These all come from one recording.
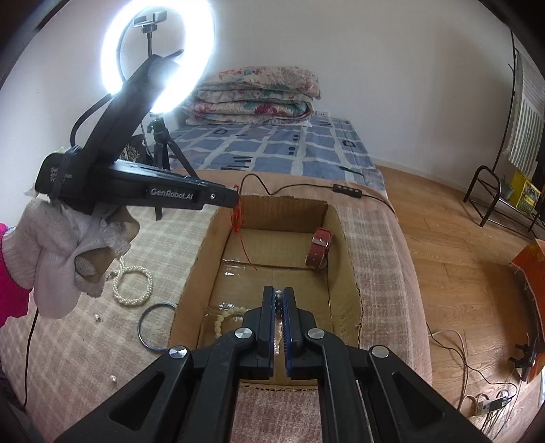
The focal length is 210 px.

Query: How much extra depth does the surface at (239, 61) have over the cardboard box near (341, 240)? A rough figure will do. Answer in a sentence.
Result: From the viewpoint, the surface at (239, 61) is farther than the cardboard box near (341, 240) by approximately 83 centimetres.
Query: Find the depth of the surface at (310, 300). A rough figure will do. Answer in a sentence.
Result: Seen from the camera, the surface at (310, 300) lies at a depth of 26 centimetres.
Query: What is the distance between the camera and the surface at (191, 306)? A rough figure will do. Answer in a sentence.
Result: The distance between the lens and the surface at (191, 306) is 20 centimetres.
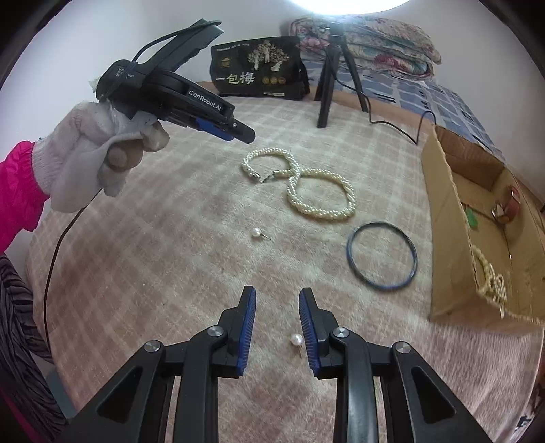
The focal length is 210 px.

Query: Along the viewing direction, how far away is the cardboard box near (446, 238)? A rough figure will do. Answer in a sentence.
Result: The cardboard box near (446, 238) has a depth from the camera of 14 centimetres.
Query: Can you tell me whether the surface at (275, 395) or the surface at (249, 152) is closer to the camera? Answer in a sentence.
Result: Of the surface at (249, 152) and the surface at (275, 395), the one nearer the lens is the surface at (275, 395).
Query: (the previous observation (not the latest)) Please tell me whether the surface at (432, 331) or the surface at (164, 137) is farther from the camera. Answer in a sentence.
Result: Between the surface at (432, 331) and the surface at (164, 137), the object deeper in the scene is the surface at (432, 331).
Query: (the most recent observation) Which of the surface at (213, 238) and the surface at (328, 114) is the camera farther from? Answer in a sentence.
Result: Checking the surface at (213, 238) against the surface at (328, 114), the farther from the camera turns out to be the surface at (328, 114).
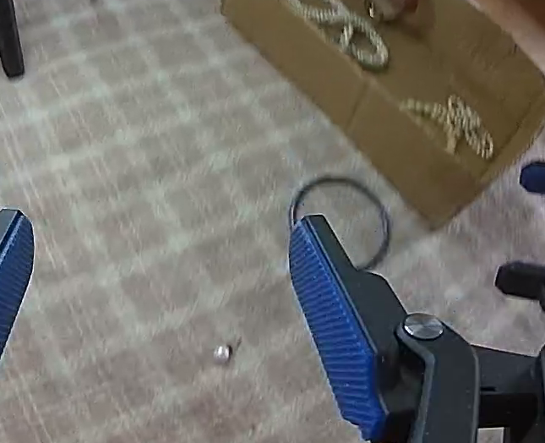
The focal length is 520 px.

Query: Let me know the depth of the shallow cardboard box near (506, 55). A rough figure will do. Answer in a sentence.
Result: From the lens, the shallow cardboard box near (506, 55) is about 42 centimetres away.
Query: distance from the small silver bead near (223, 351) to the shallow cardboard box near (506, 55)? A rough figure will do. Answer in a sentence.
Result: In the real scene, the small silver bead near (223, 351) and the shallow cardboard box near (506, 55) are separated by 34 centimetres, point to point.
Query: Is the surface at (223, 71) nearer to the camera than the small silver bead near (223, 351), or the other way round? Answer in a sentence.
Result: Between the surface at (223, 71) and the small silver bead near (223, 351), the nearer to the camera turns out to be the small silver bead near (223, 351).
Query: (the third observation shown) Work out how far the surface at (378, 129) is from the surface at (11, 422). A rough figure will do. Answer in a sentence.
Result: Going straight from the surface at (378, 129) to the surface at (11, 422) covers 28 centimetres.
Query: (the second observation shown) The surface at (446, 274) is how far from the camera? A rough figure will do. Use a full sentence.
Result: The distance between the camera and the surface at (446, 274) comes out to 12 centimetres.
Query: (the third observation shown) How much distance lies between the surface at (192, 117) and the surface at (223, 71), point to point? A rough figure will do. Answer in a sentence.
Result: The Euclidean distance from the surface at (192, 117) to the surface at (223, 71) measures 5 centimetres.
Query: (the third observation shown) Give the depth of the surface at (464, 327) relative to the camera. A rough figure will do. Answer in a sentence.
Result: From where the picture was taken, the surface at (464, 327) is about 34 centimetres away.
